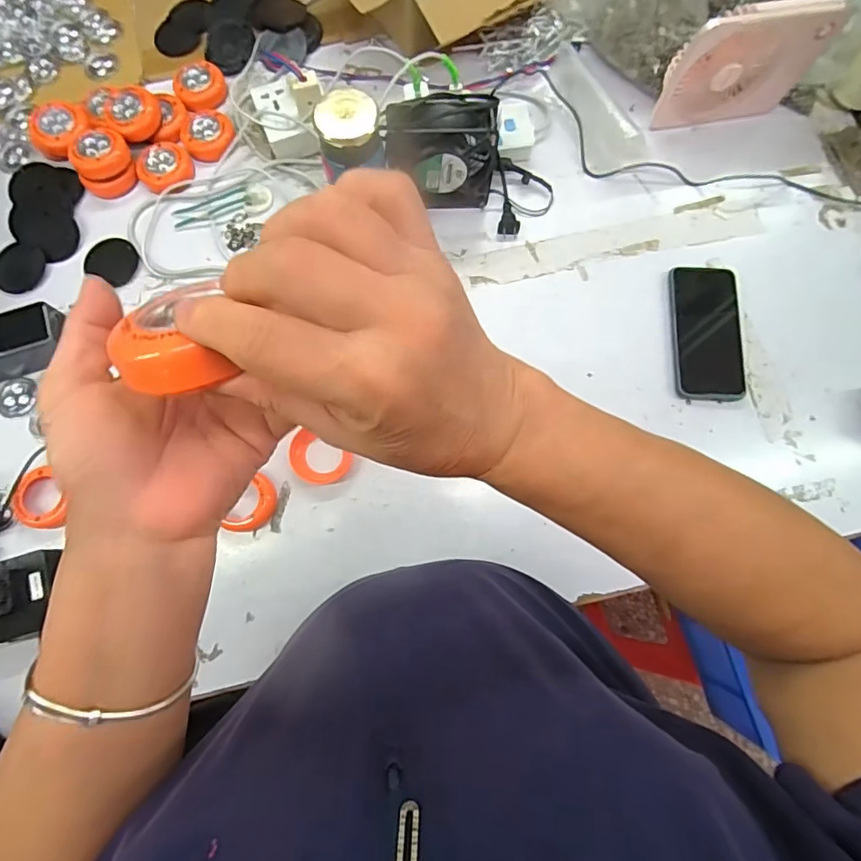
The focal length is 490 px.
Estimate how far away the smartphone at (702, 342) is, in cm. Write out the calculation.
Edge pixels: (703, 267), (711, 400)
Real size across the line of sight ≈ 15.3 cm
Size in pixels = √((711 − 703)² + (400 − 267)²) = 133 px
Distance from the camera = focal length × real size ÷ size in pixels = 490 × 15.3 ÷ 133 = 56.4 cm
